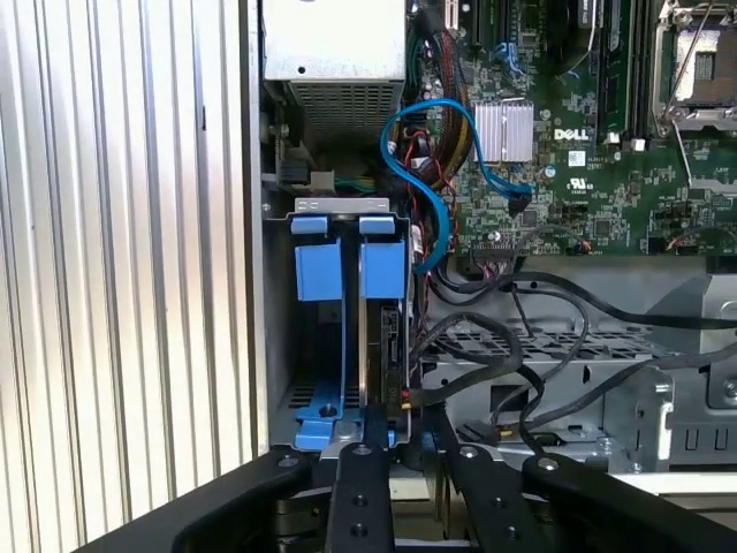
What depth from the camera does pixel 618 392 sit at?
0.266 m

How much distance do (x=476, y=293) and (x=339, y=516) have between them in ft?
0.985

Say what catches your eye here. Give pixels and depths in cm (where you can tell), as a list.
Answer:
- black wire [430, 394]
- disk [386, 346]: 22.4 cm
- blue cable [439, 211]
- motherboard [599, 172]: 34.9 cm

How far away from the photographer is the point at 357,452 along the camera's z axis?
111 mm

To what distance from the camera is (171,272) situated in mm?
365

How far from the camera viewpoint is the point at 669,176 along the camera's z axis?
352 mm

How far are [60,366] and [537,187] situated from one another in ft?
1.335

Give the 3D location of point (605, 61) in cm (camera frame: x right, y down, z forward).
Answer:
(17.6, -16.4, 33.4)

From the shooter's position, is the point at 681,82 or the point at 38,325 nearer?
the point at 681,82

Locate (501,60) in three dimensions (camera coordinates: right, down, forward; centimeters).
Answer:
(10.0, -16.6, 33.7)

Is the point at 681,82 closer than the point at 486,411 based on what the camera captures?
No

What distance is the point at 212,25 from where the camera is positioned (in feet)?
1.149

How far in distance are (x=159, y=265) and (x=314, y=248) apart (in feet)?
0.680

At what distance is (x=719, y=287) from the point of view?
27.9 cm

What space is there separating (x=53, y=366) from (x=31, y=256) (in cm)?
9.1

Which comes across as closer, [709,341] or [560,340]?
[709,341]

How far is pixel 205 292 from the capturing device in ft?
1.205

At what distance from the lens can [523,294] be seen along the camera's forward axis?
368 millimetres
